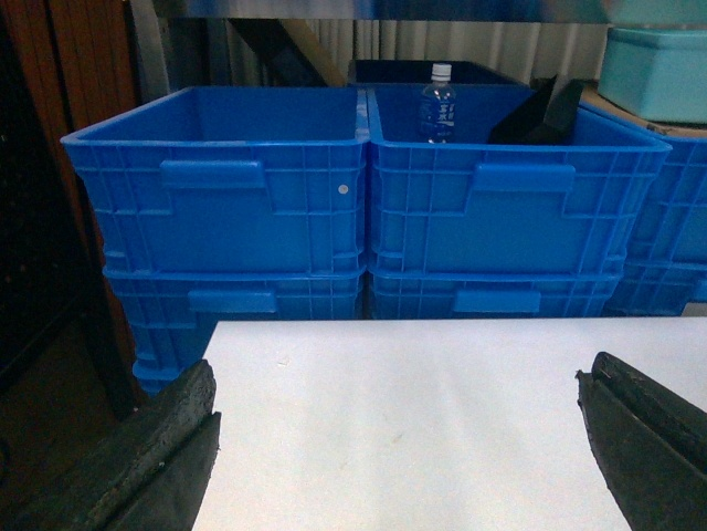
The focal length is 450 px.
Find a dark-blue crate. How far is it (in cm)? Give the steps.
Position in the image: (210, 179)
Edge pixels: (81, 178), (363, 181)
Apparent span = sqrt((363 - 81)^2 + (181 - 178)^2) = 282 px
True span: about 29.1 cm
Distance = focal length * true span / apparent span = 450 * 29.1 / 282 = 46.4 cm
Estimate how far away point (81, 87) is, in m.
0.781
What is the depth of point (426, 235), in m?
0.500
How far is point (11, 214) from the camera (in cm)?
77.1
